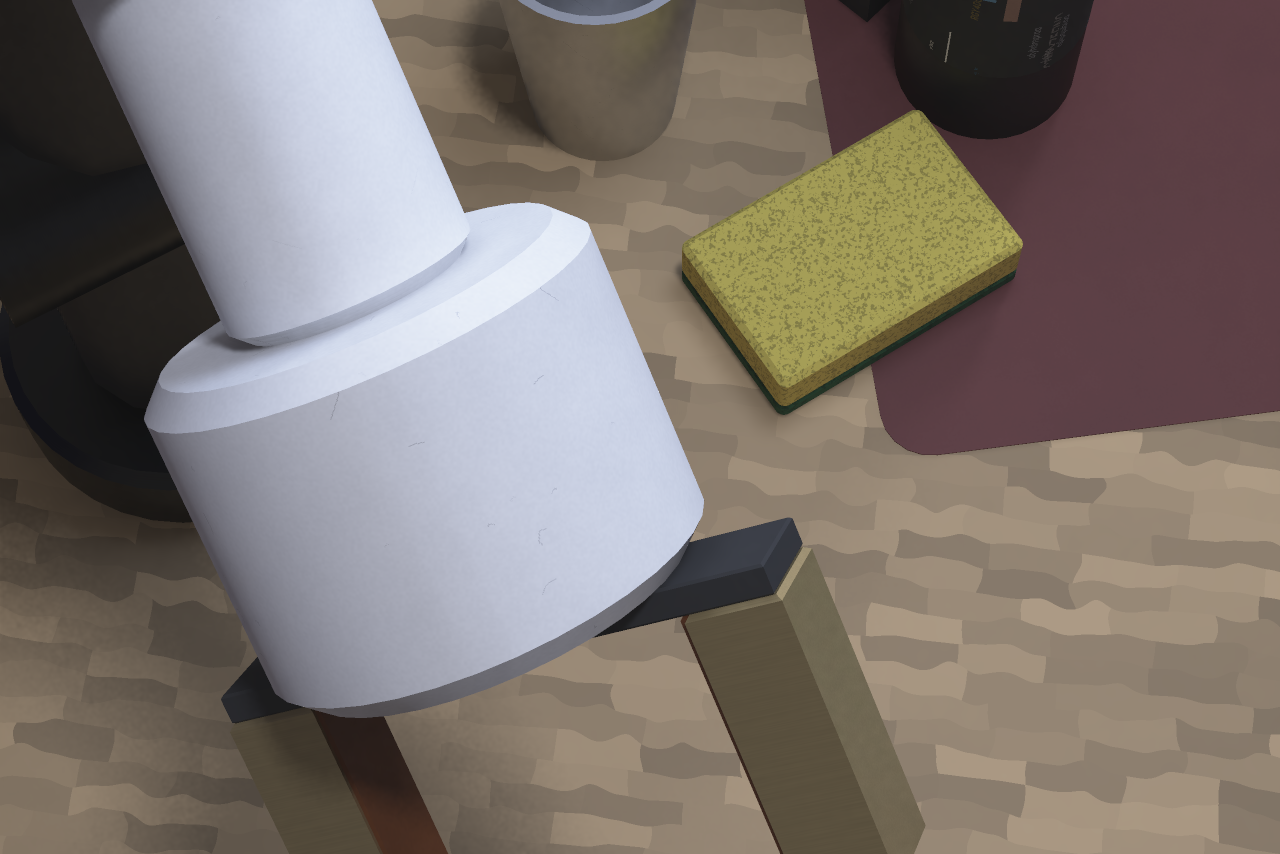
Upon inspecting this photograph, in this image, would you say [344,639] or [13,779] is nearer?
[344,639]

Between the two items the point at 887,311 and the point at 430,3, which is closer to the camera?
the point at 887,311

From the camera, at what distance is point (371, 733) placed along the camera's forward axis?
1.721 feet

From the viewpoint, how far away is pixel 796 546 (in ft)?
1.590

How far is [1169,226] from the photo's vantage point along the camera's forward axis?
0.909 m

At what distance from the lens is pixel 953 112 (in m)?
0.912

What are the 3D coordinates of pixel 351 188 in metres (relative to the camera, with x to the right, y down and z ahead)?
(-0.047, -0.039, 0.458)

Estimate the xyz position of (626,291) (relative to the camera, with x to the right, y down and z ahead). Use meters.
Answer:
(-0.004, -0.044, 0.903)

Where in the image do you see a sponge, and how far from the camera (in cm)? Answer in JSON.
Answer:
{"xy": [850, 261], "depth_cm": 87.9}

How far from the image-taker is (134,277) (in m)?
0.765

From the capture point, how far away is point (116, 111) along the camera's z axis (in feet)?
2.218

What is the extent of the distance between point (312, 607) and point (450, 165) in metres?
0.474

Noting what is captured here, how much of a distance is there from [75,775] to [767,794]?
0.405 m

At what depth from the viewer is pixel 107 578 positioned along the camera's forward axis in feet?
2.843

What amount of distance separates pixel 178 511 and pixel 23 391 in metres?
0.059

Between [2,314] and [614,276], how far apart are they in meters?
0.193

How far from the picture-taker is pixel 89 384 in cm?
85.4

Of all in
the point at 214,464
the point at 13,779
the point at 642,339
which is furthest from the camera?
the point at 642,339
